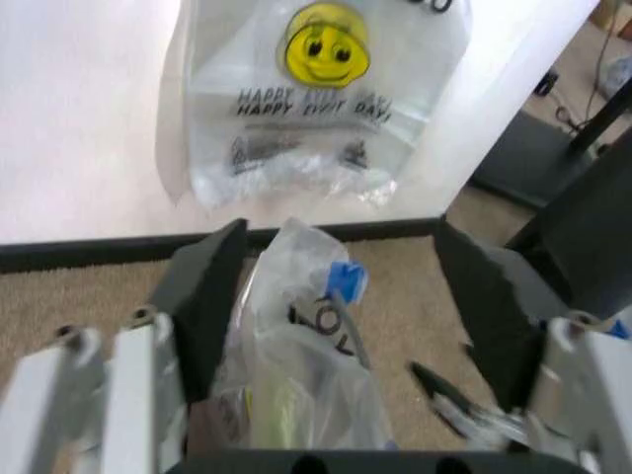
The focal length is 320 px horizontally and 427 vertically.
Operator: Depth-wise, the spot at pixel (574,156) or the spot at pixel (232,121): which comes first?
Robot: the spot at pixel (232,121)
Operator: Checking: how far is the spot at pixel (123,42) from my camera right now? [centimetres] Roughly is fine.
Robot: approximately 35 centimeters
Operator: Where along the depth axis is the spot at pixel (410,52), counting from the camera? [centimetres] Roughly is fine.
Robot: approximately 39 centimeters
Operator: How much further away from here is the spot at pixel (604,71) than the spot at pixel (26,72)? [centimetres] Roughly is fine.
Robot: approximately 177 centimeters
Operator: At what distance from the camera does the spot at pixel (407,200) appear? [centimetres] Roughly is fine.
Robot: approximately 75 centimeters
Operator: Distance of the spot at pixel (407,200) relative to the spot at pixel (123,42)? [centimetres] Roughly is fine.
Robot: approximately 59 centimeters
